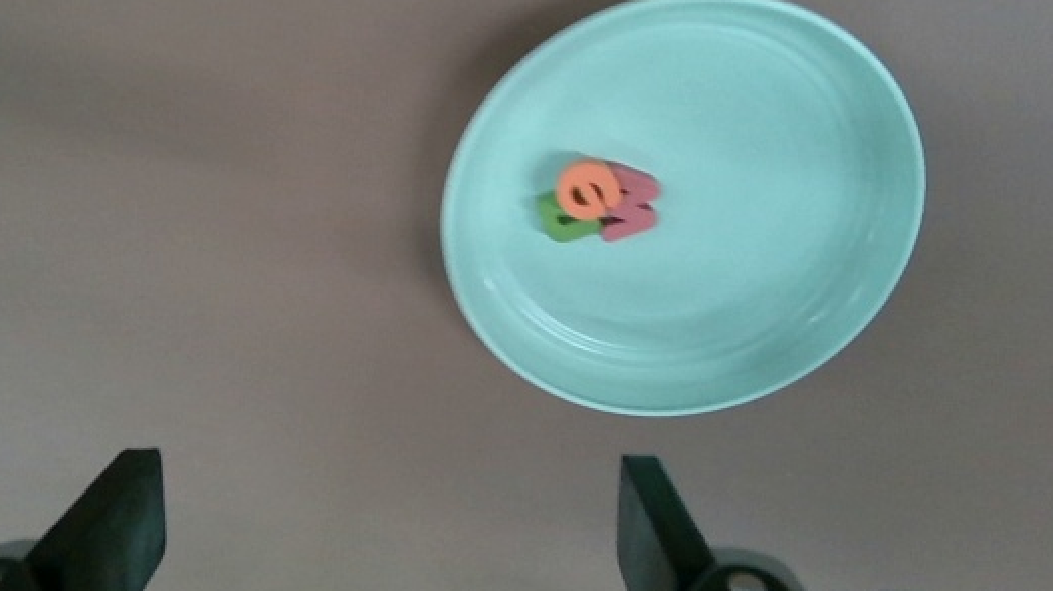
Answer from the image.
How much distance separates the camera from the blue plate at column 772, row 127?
about 324 mm

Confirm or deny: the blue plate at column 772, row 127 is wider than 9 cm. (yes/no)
yes

